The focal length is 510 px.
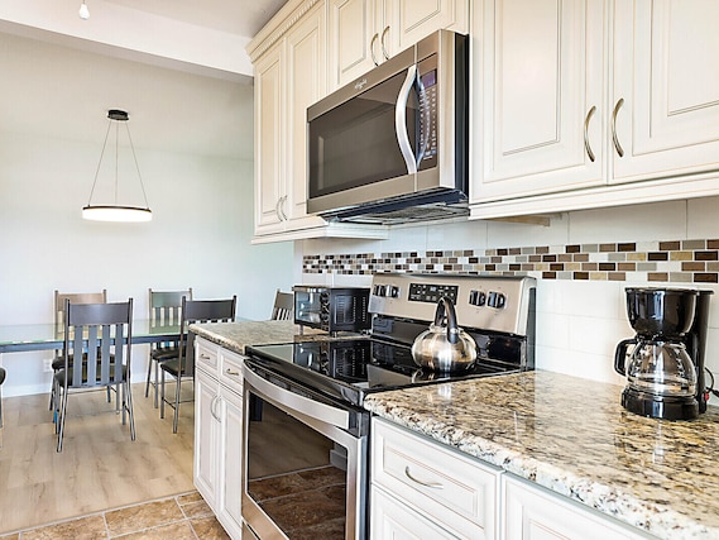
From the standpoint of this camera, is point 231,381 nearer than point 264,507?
No

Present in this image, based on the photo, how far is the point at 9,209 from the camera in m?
4.37

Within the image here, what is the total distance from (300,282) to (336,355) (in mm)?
1450

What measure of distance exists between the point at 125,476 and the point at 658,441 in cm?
274

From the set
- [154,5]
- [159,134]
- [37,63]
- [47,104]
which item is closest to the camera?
[154,5]

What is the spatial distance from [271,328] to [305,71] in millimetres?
1180

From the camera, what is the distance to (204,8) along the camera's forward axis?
235 cm

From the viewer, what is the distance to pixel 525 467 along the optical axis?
801 millimetres

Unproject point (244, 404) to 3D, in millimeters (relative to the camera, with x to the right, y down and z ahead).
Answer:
(-407, 474, 1799)

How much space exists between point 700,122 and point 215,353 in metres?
1.84

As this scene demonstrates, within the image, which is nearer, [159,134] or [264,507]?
[264,507]

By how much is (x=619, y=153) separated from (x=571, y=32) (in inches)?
11.9

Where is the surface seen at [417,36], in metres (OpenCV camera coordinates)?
(0.17, -0.69, 1.52)

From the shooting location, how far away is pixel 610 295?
4.40 feet

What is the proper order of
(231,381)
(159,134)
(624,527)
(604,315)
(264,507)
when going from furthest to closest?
(159,134)
(231,381)
(264,507)
(604,315)
(624,527)

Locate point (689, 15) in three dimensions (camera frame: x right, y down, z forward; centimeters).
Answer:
(57, -44, 91)

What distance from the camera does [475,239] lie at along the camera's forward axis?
1.79 meters

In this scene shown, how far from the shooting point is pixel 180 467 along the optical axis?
2.91 meters

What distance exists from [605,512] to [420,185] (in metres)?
0.90

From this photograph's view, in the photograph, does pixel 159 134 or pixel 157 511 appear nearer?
pixel 157 511

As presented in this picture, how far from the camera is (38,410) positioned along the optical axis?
13.1 feet

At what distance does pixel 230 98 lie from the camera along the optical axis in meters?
3.50

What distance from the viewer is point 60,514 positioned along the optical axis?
2324 mm
